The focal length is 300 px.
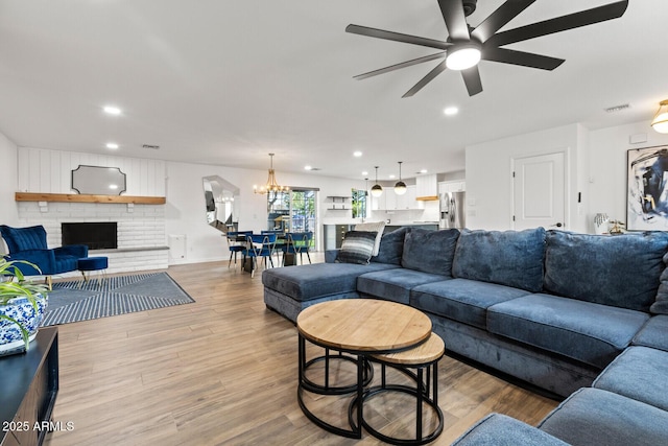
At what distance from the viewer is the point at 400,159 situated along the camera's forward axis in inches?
277

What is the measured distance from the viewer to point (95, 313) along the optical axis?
3.46 meters

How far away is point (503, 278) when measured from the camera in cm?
256

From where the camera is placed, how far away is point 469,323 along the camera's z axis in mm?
2178

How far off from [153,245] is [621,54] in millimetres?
7979

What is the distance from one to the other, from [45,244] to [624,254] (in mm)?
7231

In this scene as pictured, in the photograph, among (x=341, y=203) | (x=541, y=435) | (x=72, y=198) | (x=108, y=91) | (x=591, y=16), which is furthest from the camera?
(x=341, y=203)

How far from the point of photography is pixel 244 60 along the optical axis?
2.58 m

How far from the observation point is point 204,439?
1493mm

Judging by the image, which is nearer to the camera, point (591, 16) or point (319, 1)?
point (591, 16)

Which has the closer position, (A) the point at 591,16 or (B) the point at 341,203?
(A) the point at 591,16

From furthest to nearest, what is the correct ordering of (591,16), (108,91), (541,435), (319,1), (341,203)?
(341,203) → (108,91) → (319,1) → (591,16) → (541,435)

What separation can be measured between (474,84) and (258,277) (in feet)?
15.1

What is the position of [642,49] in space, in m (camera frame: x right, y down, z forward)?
(2.51, -1.41, 2.46)

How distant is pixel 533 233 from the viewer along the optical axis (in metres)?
2.54

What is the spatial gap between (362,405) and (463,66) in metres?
2.14

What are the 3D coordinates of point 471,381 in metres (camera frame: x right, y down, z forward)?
(0.91, 1.05, 2.01)

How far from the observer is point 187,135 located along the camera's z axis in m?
4.87

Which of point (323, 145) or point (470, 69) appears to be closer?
point (470, 69)

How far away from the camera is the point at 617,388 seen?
1094 mm

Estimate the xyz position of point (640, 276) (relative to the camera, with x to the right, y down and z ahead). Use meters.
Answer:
(1.98, 0.34, 1.96)

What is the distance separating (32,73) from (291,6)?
8.65ft

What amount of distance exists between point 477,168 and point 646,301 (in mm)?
4057
